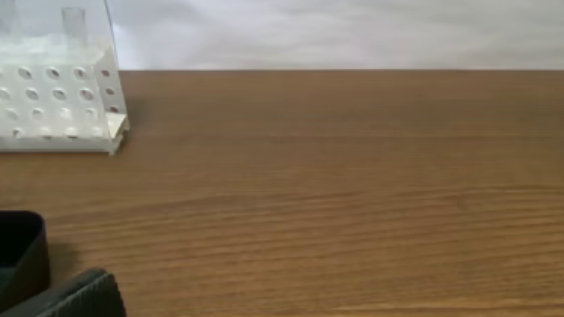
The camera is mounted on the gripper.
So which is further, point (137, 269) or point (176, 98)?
Point (176, 98).
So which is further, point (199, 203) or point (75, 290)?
Point (199, 203).
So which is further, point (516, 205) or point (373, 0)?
Point (373, 0).
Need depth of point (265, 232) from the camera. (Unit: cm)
37.8 centimeters.
